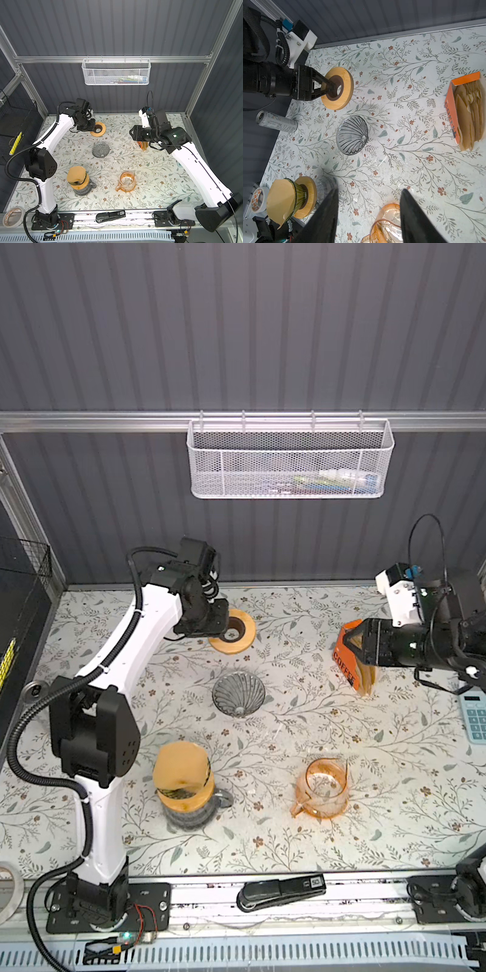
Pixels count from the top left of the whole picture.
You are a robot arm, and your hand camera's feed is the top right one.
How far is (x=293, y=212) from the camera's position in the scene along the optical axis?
328 mm

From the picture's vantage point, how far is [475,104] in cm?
26.8

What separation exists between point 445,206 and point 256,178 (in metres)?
0.816

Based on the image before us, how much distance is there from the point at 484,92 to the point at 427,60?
227 millimetres

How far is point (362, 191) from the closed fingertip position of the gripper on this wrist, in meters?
0.365

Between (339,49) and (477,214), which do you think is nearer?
(477,214)

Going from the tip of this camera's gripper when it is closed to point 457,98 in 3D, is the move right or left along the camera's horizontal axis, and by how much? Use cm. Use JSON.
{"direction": "right", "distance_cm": 19.4}

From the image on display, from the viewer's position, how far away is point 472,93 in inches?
10.41

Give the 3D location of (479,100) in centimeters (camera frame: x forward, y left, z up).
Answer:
(26.5, -23.4, 4.0)

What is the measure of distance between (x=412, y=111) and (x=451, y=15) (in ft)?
1.068

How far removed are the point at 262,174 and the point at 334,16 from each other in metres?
0.786

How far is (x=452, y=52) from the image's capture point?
403mm

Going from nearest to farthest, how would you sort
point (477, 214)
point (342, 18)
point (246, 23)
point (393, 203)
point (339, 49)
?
point (246, 23) < point (477, 214) < point (393, 203) < point (342, 18) < point (339, 49)

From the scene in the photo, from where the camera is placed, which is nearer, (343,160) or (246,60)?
(246,60)

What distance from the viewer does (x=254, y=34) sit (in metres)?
0.214

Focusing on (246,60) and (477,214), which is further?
(477,214)

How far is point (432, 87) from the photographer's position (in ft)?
1.333

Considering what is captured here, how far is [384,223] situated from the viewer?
0.371 meters

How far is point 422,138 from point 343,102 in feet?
0.787

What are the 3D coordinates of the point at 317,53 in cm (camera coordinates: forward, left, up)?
(73.5, 24.8, 34.1)

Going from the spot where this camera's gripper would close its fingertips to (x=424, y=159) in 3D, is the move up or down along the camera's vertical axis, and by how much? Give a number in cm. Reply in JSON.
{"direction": "down", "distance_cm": 4.9}

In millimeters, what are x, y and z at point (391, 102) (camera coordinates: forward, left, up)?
(457, -93, 61)

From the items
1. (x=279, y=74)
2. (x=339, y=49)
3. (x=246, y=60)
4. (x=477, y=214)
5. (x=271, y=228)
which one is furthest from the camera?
(x=339, y=49)

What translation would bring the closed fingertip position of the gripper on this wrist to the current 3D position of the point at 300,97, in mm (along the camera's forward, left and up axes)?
(176, 127, 93)

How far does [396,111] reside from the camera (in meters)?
0.442

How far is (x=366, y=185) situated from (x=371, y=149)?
0.104m

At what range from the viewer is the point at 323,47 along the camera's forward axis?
72.6 centimetres
